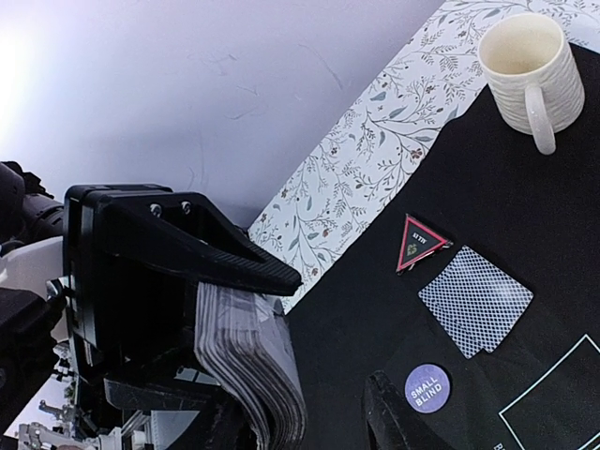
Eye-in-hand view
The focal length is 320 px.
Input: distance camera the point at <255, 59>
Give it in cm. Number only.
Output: 48.8
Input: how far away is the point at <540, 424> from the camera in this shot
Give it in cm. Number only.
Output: 16.5
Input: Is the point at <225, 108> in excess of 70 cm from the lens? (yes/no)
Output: No.
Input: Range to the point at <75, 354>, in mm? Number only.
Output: 122
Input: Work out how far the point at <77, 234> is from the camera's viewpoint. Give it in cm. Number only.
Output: 11.3
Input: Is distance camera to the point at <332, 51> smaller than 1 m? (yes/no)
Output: Yes.
